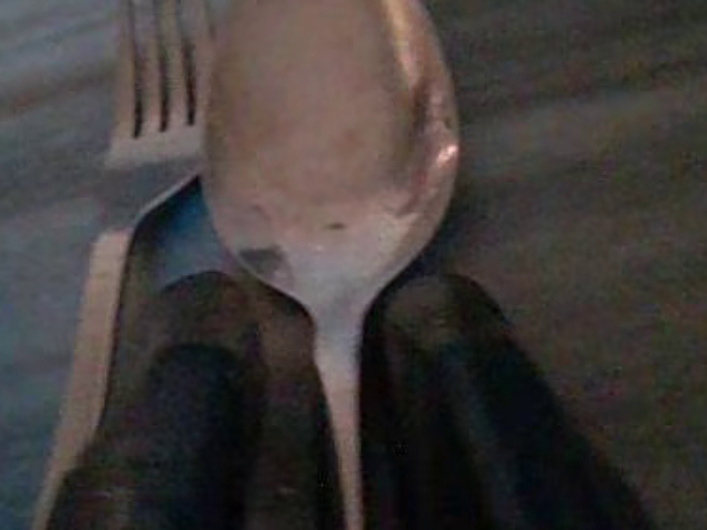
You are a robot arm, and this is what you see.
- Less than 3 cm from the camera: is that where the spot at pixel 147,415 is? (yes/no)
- No.
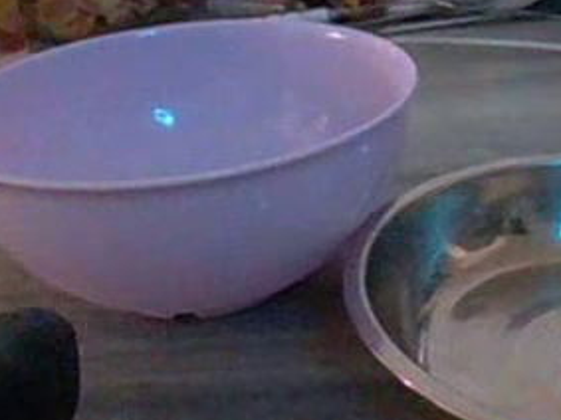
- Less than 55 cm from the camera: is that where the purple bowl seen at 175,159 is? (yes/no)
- Yes.
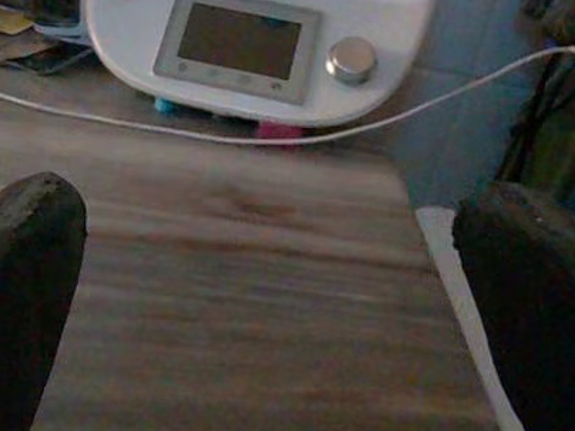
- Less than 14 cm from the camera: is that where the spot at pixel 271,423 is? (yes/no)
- No.
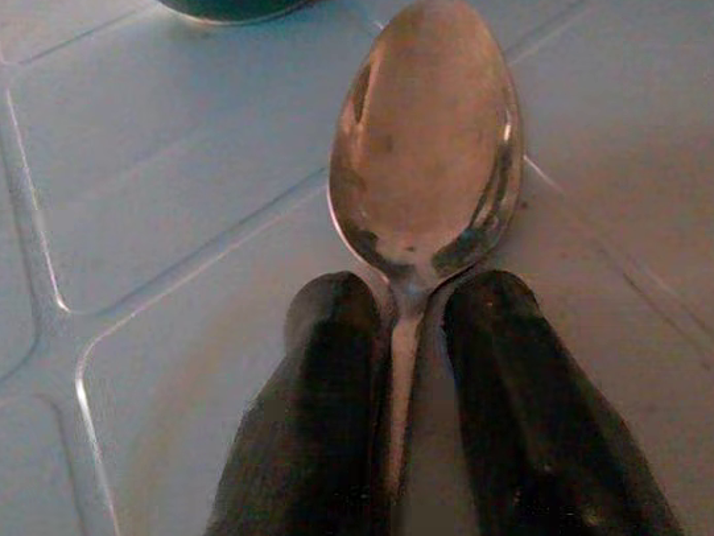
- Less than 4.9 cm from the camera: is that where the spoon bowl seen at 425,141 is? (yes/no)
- No.
